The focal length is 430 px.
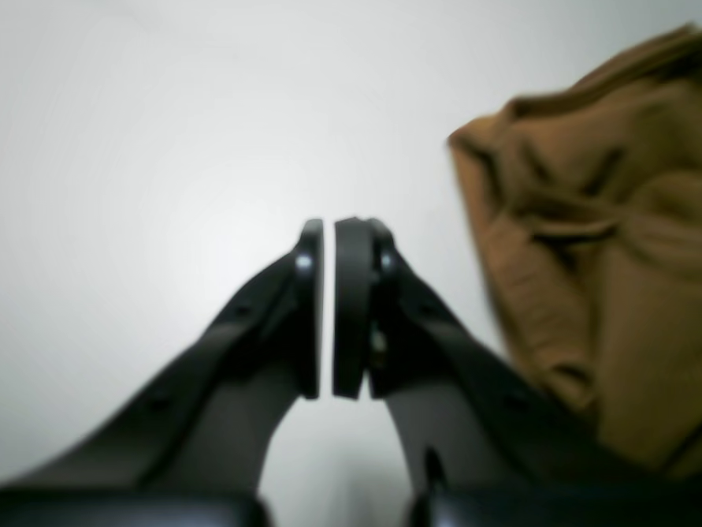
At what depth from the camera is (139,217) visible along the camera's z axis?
25.0 centimetres

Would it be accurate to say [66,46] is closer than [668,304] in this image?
No

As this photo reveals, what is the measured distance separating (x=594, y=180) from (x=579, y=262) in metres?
0.045

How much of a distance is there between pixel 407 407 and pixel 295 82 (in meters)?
0.262

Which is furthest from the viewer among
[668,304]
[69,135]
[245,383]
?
[69,135]

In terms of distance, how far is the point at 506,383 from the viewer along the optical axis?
0.067m

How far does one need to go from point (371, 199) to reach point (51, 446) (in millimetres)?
212

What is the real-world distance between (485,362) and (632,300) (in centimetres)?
17.1

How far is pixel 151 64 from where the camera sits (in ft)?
0.971

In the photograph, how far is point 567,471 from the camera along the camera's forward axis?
0.051 metres

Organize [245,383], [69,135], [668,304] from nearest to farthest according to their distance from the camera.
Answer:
[245,383]
[668,304]
[69,135]

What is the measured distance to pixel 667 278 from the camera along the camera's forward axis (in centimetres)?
19.9

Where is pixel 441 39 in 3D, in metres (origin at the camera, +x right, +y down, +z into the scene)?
(0.066, -0.164, 0.318)

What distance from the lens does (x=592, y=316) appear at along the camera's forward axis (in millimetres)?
221

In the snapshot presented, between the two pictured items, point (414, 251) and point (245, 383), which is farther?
point (414, 251)

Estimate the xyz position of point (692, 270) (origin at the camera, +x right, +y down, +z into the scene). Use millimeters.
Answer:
(155, 3, 196)

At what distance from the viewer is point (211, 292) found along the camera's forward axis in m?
0.235

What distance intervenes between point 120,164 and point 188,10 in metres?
0.140

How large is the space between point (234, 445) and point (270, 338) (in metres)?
0.020

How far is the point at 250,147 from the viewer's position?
273 millimetres

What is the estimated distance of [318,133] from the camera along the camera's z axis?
0.919ft

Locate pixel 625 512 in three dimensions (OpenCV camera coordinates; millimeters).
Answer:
(26, 23, 40)
